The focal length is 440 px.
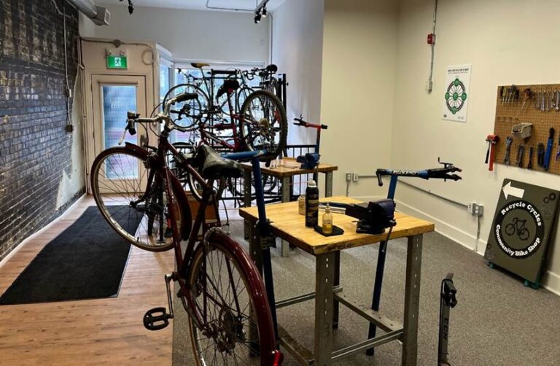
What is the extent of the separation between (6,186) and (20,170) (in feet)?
1.09

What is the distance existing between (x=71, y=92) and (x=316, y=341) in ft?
16.6

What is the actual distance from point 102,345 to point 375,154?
12.9 feet

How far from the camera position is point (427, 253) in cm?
397

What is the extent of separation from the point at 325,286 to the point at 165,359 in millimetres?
1096

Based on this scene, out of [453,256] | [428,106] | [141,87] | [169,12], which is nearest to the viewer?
[453,256]

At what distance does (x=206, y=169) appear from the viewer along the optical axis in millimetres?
1688

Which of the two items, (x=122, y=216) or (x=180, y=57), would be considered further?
(x=180, y=57)

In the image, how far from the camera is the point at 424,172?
2.01 meters

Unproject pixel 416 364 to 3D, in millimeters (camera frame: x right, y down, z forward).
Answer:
(674, 898, 2184)

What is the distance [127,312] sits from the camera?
2.80 metres

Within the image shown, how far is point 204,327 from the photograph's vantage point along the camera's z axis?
6.27 ft

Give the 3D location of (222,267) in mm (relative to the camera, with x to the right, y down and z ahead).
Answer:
(-279, 413, 2154)

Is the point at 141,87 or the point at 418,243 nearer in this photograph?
the point at 418,243

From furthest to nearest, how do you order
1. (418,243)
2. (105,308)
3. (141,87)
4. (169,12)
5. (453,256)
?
1. (169,12)
2. (141,87)
3. (453,256)
4. (105,308)
5. (418,243)

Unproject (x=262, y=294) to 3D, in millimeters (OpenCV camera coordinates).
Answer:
(-59, 385, 1521)

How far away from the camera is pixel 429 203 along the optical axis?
478 centimetres

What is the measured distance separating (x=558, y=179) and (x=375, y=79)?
8.37ft

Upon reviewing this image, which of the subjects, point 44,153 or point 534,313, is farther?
point 44,153

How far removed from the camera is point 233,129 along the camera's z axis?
465 cm

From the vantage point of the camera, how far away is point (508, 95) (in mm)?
3629

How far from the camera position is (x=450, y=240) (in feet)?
14.2

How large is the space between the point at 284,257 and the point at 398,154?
90.6 inches
